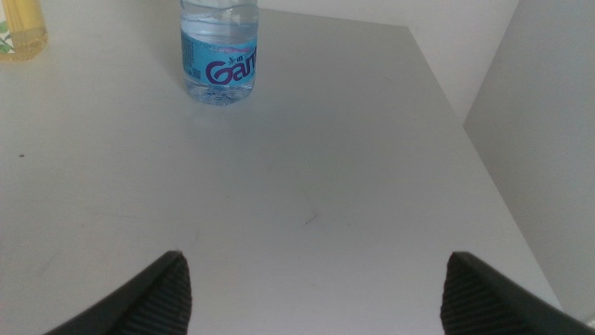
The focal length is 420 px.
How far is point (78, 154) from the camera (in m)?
0.317
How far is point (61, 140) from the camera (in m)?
0.327
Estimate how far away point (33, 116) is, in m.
0.346
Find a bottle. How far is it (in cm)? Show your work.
Location: (219, 21)
Opposite edges: (182, 52), (256, 52)
Size in pixels = 256 - 182 = 74 px
Real size ≈ 6.3 cm
Depth = focal length · real size / size in pixels = 420 · 6.3 / 74 = 35.8 cm
